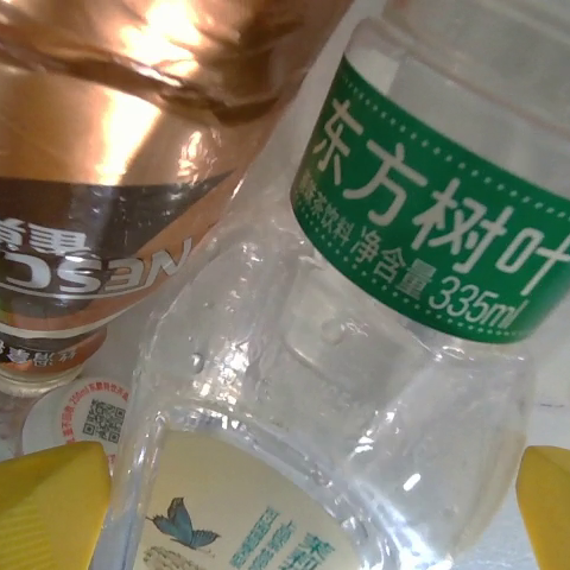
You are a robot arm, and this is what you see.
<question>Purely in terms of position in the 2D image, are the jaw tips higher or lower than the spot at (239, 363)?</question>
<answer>lower</answer>
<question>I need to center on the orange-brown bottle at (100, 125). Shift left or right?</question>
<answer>left</answer>
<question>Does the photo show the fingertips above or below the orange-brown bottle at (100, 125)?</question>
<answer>below</answer>
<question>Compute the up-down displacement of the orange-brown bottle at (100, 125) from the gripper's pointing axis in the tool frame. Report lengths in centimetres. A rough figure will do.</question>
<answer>7 up</answer>
